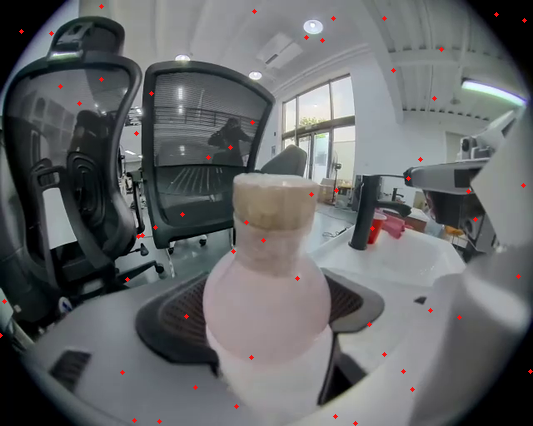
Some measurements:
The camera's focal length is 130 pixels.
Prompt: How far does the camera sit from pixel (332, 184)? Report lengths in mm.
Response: 3411mm

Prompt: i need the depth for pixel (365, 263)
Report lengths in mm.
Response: 210mm

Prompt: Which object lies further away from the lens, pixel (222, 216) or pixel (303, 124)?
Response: Pixel (303, 124)

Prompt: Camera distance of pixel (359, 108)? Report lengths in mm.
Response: 2436mm

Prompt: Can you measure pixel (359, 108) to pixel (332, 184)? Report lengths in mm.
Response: 2435mm

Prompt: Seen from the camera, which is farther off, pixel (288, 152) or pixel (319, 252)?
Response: Pixel (288, 152)

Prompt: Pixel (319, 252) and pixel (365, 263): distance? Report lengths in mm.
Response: 103mm

